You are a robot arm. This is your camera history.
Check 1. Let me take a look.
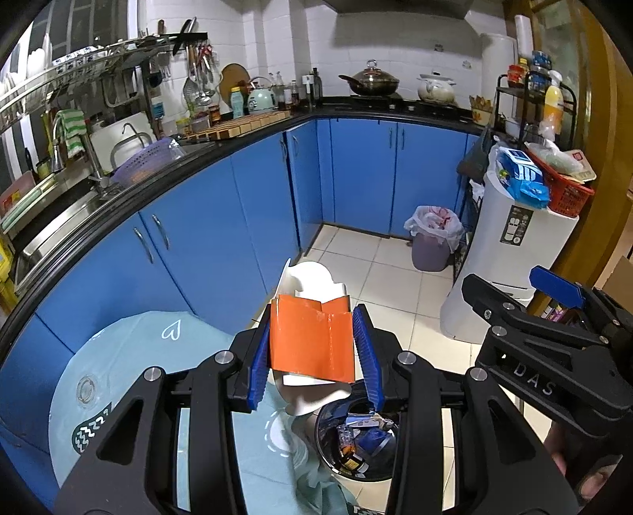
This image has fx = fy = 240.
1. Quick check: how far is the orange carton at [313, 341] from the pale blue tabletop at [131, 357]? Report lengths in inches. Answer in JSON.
{"value_in": 17.1}
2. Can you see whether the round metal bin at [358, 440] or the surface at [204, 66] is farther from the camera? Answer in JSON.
{"value": "surface at [204, 66]"}
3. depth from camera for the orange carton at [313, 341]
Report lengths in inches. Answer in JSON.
{"value_in": 3.8}
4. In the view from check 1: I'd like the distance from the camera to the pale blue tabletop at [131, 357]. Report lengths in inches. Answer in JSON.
{"value_in": 12.8}
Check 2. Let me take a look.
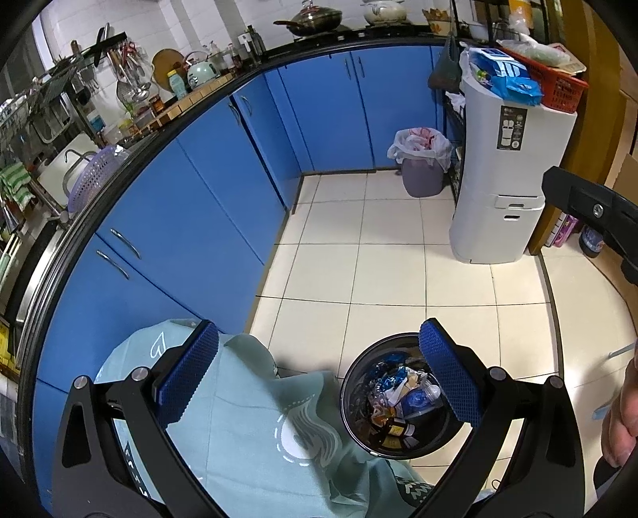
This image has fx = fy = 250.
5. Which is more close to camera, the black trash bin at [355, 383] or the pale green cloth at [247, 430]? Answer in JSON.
{"value": "pale green cloth"}
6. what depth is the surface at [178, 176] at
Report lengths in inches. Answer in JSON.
{"value_in": 23.8}
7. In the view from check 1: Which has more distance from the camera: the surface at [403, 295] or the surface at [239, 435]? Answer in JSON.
{"value": "surface at [403, 295]"}
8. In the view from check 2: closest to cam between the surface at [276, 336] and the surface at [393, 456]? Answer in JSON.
{"value": "surface at [393, 456]"}
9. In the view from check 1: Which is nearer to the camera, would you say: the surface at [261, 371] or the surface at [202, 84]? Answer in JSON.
{"value": "surface at [261, 371]"}
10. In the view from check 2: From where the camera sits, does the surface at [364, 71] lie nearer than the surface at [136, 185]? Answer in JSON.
{"value": false}
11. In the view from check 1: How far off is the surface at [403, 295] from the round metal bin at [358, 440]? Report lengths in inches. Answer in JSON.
{"value_in": 31.2}
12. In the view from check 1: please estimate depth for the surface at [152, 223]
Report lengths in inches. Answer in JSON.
{"value_in": 20.1}
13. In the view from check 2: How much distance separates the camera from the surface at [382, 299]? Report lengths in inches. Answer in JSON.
{"value_in": 35.5}
